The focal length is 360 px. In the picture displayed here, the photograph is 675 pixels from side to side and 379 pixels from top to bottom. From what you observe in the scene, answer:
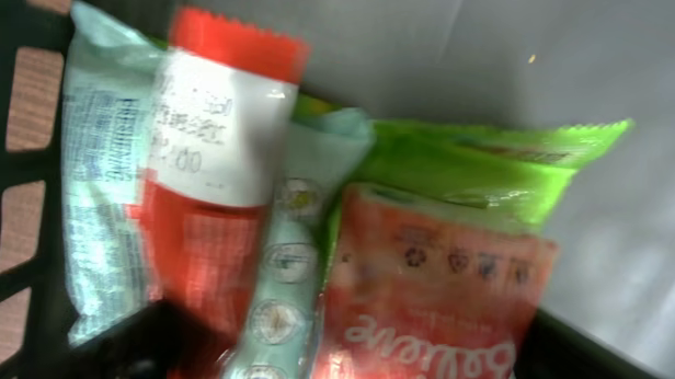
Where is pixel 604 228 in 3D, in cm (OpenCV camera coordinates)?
(9.7, 1.4, 12.6)

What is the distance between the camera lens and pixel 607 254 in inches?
5.05

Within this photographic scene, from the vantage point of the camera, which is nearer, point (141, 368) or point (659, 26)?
point (141, 368)

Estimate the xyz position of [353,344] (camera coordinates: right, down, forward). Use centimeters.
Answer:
(0.4, 3.6, 8.3)

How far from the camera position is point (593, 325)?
0.443ft

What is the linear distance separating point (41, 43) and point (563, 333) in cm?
14.3

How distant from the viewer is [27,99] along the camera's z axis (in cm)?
9.6

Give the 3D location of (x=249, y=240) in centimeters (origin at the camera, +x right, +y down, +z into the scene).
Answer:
(-2.0, 1.1, 8.0)

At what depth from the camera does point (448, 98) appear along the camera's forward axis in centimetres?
11.8

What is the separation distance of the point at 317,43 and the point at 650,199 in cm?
12.9

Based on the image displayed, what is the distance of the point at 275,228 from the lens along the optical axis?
3.50 inches

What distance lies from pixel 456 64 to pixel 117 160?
10.5cm

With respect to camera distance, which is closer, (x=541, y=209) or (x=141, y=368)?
(x=141, y=368)

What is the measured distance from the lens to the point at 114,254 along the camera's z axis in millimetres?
98

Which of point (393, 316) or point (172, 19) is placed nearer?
point (393, 316)

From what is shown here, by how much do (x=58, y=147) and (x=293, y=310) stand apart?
0.087 meters

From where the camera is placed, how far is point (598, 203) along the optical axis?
0.124 meters

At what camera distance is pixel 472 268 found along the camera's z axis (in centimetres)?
8.1

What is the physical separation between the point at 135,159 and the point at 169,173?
27 mm

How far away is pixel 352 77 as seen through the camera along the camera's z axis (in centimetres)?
11.7
